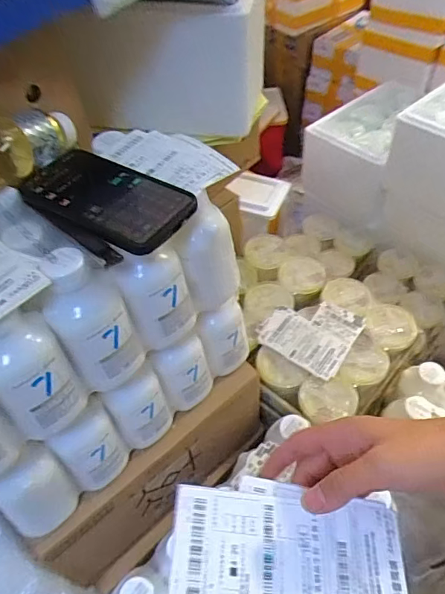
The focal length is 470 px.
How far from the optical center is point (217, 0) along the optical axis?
1.907ft

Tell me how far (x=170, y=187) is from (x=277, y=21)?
1.359 metres

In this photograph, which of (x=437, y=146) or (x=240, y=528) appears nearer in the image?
(x=240, y=528)

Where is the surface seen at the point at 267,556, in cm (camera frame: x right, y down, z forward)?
(3.3, 18.8, 33.8)

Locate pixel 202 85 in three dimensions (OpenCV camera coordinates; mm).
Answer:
(-34, -363, 799)

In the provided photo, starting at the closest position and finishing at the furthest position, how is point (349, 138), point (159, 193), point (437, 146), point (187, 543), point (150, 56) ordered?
point (187, 543)
point (159, 193)
point (150, 56)
point (437, 146)
point (349, 138)

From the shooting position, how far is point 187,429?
1.986ft

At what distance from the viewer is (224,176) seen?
459 millimetres

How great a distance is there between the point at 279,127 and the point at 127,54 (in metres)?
0.899

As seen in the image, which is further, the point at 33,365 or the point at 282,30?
the point at 282,30

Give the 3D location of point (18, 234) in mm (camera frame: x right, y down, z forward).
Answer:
(-186, -57, 425)

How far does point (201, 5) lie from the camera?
1.916 ft

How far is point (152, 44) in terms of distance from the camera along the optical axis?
662 mm

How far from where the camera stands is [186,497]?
0.350 metres

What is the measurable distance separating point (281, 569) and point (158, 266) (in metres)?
0.273

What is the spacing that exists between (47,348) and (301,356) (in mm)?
437

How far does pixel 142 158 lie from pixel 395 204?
0.715 meters

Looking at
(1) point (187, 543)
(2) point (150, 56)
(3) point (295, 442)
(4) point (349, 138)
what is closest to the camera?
(1) point (187, 543)

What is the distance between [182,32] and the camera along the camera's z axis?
2.062 ft

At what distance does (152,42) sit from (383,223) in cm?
64.6

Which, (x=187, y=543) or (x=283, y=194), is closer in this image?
(x=187, y=543)

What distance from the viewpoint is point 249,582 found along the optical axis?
32.5 centimetres

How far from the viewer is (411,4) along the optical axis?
1.154 metres
